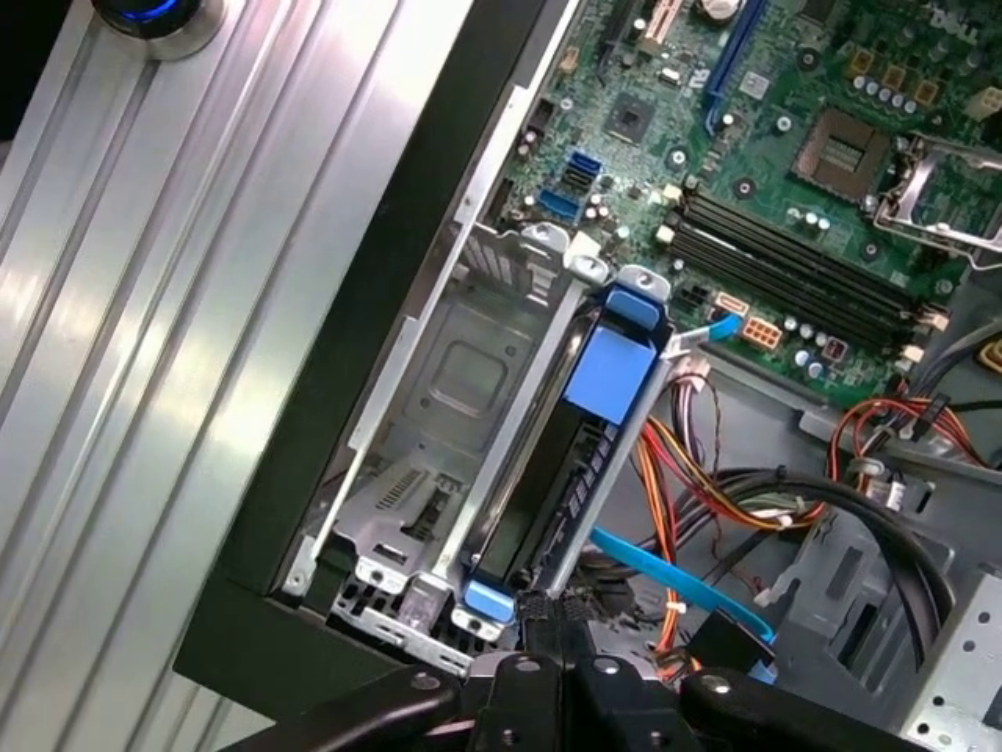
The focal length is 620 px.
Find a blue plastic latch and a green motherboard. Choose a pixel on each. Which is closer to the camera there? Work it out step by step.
Blue plastic latch: pixel (606, 379), depth ≈ 19.7 cm
Green motherboard: pixel (788, 141), depth ≈ 32.6 cm
Depths: 19.7 < 32.6
Closer: blue plastic latch
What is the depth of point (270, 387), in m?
0.360
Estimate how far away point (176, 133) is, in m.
0.355
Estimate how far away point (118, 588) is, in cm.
37.0
